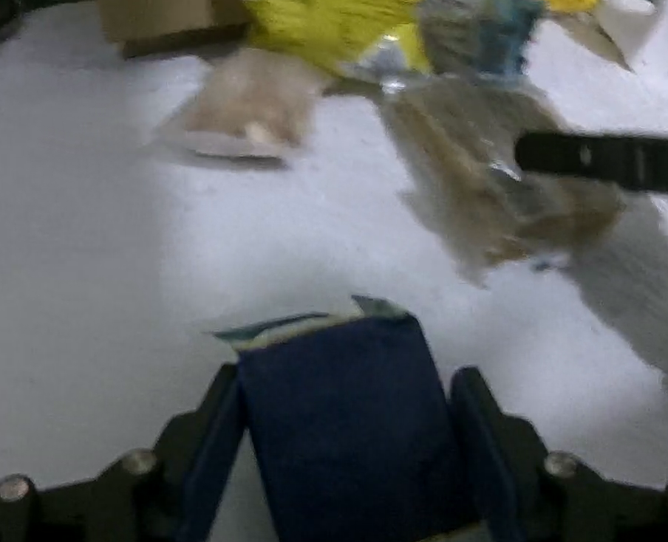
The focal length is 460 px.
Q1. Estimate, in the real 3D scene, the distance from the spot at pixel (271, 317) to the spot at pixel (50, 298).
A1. 9.0cm

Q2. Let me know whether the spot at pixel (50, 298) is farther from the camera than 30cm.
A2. Nope

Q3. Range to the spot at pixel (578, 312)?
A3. 17.1cm

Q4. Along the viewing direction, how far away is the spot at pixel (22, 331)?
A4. 14.4cm

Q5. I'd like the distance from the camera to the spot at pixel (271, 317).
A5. 16.1cm

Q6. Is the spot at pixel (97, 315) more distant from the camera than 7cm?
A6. Yep

